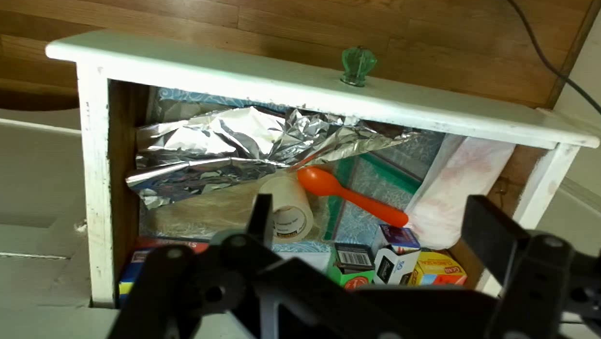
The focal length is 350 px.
Query: Depth-wise, which is further back, the surface at (407, 25) or the surface at (585, 301)?
Result: the surface at (407, 25)
Query: Calculate the distance from the surface at (310, 202) to the surface at (536, 101).
Result: 1103 millimetres
Query: So how far is the surface at (407, 25) from the surface at (585, 301)?
Result: 1036 millimetres
Query: Work out how far the surface at (199, 286) is from the camera's viewpoint.
Result: 109 millimetres
Query: Which would the camera see as farther away: the surface at (310, 202) or the surface at (576, 57)?
Result: the surface at (576, 57)
